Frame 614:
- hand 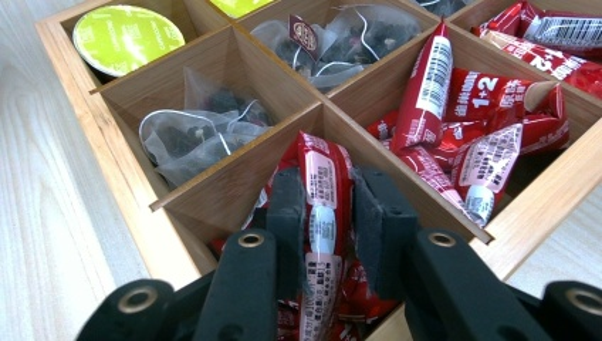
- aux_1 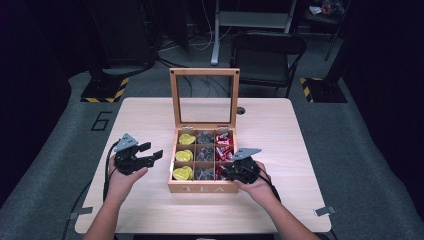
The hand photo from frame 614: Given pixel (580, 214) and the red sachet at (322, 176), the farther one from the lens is pixel (580, 214).
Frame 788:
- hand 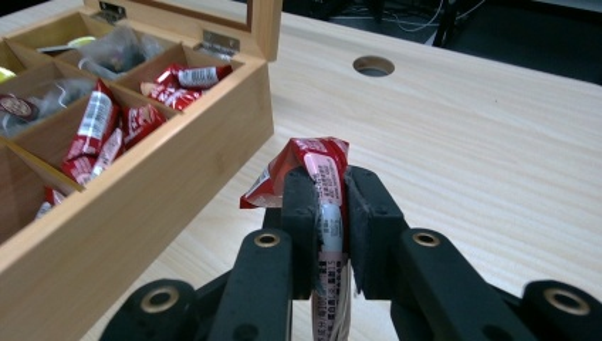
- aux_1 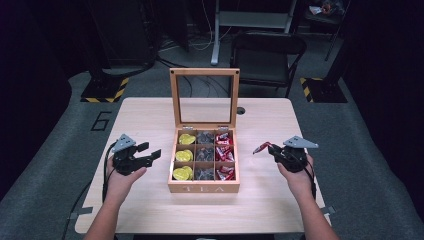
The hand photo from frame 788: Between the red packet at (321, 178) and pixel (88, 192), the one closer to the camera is the red packet at (321, 178).
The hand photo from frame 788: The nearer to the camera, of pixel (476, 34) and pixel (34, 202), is pixel (34, 202).
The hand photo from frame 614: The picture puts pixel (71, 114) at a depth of 23.4 cm.
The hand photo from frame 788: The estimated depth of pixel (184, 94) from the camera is 21.2 cm.
